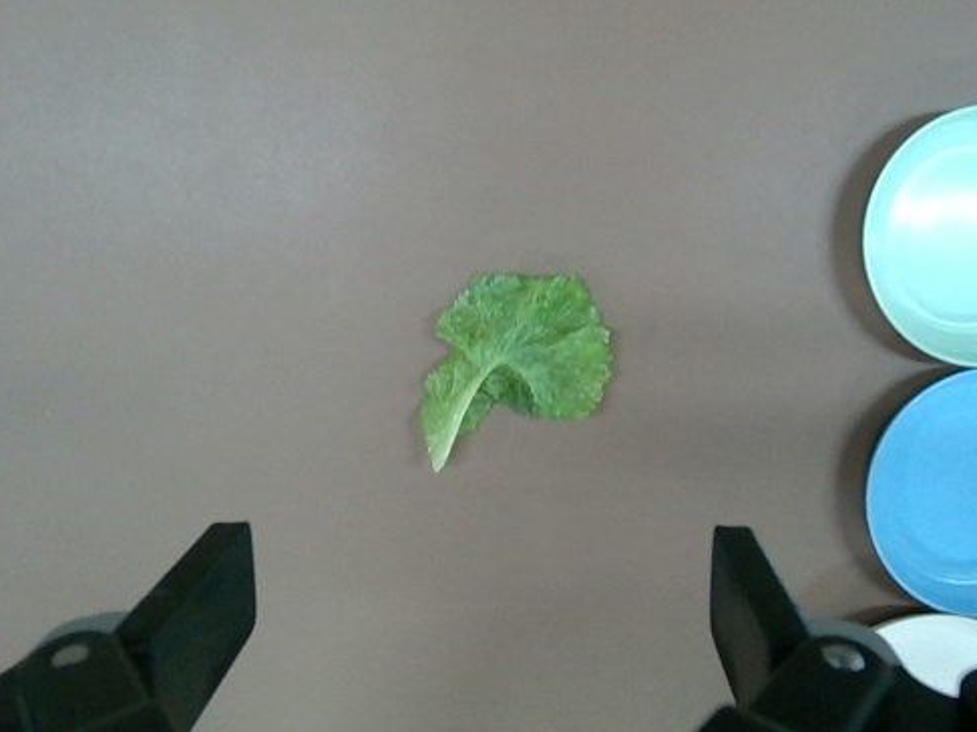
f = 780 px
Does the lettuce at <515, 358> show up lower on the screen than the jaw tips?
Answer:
No.
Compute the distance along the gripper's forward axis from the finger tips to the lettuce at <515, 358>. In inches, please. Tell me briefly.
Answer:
Looking down the gripper's axis, the fingertips are behind the lettuce at <515, 358> by 16.3 in.
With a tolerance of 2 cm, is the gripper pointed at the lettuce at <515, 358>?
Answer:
No
